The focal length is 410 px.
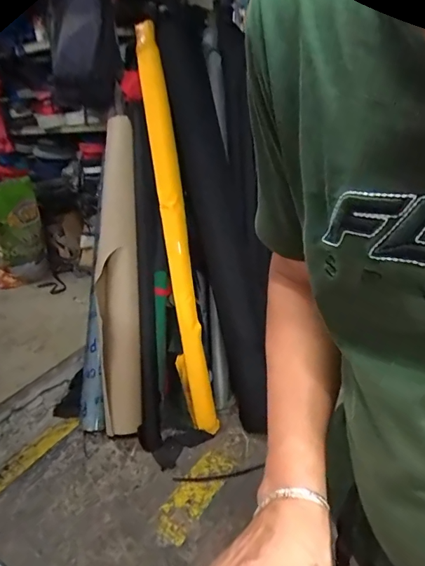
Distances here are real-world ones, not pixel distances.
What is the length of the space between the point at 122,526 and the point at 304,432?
1232 mm

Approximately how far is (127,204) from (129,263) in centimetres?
23.4

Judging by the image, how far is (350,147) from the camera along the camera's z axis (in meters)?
0.231

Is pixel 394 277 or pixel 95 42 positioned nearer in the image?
pixel 394 277

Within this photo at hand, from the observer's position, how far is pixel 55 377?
1.726m

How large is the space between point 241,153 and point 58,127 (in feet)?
3.189

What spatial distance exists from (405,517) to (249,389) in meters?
1.522

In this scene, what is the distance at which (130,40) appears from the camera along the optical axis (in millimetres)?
1790

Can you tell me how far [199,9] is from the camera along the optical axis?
1.786 metres

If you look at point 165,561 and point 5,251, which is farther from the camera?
point 5,251

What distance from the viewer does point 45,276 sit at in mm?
2441

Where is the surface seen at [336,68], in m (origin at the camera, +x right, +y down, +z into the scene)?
(0.070, -0.120, 0.227)

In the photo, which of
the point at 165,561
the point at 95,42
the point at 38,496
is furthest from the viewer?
the point at 95,42

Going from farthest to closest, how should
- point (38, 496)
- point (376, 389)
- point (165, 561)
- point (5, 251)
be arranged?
point (5, 251)
point (38, 496)
point (165, 561)
point (376, 389)

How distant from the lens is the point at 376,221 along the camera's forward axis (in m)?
0.234

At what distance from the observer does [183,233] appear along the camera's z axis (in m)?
1.609

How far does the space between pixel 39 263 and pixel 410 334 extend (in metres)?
2.489

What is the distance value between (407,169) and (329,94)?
6.5cm

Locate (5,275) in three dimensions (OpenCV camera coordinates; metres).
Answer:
(-1.295, -0.046, 2.533)

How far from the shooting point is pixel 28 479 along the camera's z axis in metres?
1.507

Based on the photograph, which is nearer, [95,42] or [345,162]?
[345,162]

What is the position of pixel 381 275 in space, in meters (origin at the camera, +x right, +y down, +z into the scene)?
(0.104, -0.005, 0.249)

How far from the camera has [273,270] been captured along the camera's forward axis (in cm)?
42.9
